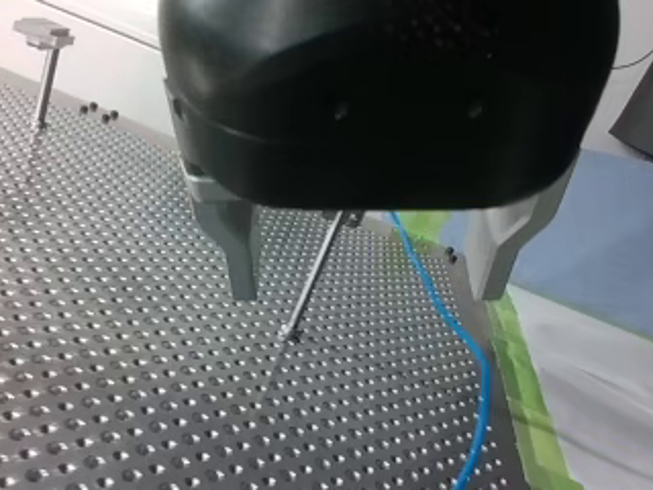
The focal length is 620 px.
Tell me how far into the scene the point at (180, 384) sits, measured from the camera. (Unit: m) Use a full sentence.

The point at (180, 384) sits 0.391 m from the camera.

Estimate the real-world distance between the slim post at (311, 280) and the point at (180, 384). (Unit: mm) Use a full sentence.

The segment joining the slim post at (311, 280) and the point at (180, 384) has a length of 137 mm.

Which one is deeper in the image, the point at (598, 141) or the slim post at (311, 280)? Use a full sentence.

Looking at the slim post at (311, 280) and the point at (598, 141), the one further back is the point at (598, 141).

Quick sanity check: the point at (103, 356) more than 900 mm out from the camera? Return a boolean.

False

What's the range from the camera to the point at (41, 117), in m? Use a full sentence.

The range from the camera to the point at (41, 117) is 0.701 m.

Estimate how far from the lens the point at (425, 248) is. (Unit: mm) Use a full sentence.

The camera is separated from the point at (425, 248) by 848 mm.

